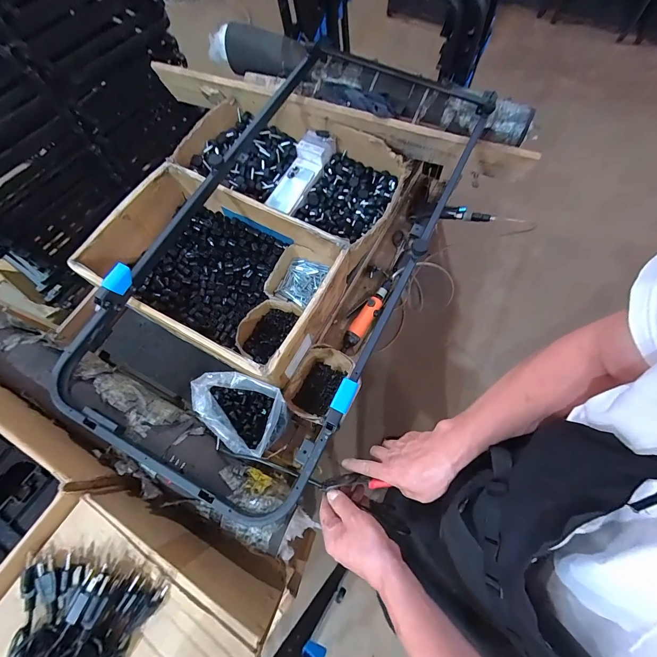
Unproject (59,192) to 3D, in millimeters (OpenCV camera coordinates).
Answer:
(-1343, -679, 1656)

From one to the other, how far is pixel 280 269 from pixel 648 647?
0.780m

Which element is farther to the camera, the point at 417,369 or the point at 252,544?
the point at 417,369

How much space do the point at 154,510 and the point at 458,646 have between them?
0.493 metres

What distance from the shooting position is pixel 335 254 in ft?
2.491

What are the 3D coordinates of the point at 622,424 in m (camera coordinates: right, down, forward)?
(0.231, 0.076, 0.261)

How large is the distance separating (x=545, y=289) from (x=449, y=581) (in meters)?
1.594

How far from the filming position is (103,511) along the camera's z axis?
0.491 m

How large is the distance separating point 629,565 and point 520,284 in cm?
169.9

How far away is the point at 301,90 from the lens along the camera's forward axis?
961 mm

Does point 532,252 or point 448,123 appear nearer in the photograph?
point 448,123

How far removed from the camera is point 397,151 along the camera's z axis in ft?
3.110

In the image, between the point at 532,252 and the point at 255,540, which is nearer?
the point at 255,540

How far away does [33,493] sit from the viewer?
627 millimetres

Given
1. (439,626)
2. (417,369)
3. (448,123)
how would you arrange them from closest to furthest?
(439,626) < (448,123) < (417,369)

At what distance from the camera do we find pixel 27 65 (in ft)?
3.363

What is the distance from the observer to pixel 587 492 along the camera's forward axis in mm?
274

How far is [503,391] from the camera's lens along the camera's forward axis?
0.433 metres

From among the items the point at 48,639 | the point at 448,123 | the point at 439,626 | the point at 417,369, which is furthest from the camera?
the point at 417,369

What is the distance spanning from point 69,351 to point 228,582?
0.478 meters

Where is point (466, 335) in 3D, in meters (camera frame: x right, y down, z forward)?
(0.655, 0.034, 1.573)

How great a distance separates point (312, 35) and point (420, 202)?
2.149 feet

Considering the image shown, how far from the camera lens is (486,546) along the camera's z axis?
0.385 m
